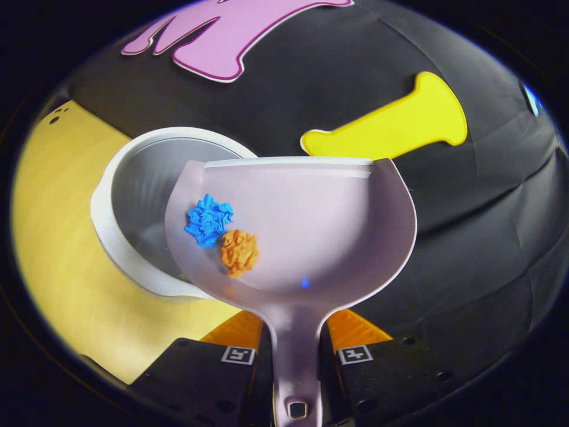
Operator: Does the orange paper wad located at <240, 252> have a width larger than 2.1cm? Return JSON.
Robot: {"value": true}
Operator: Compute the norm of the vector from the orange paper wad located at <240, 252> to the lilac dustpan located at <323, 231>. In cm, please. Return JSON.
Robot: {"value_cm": 7.3}
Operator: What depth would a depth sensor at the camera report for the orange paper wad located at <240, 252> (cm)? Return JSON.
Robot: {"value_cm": 14.6}
